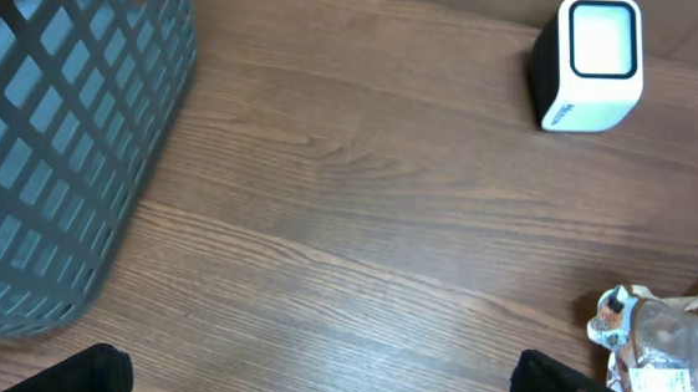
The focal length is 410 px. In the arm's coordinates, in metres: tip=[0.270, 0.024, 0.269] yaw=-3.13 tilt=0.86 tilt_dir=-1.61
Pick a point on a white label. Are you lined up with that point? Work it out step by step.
White label: at (660, 385)
Going straight down, the gripper lands at: (295, 387)
Offset right in the picture: about 0.298 m
Offset up in the picture: about 0.003 m
Picture right, in the arm's axes = (cos(yaw), sin(yaw)) = (cos(-3.13), sin(-3.13)) = (-1.000, -0.012)
Picture up, in the arm's axes = (-sin(yaw), cos(yaw)) = (0.012, -1.000)
Move = offset right * picture right + offset up * picture up = 0.298 * (-1.000, -0.012) + 0.003 * (0.012, -1.000) = (-0.298, -0.007) m
New position = tip + move = (0.270, 0.024) + (-0.298, -0.007) = (-0.028, 0.017) m
Length of the move = sqrt((-0.298)^2 + (-0.007)^2) = 0.298 m
Lined up (within 0.02 m)? 0.298 >= 0.02, so no
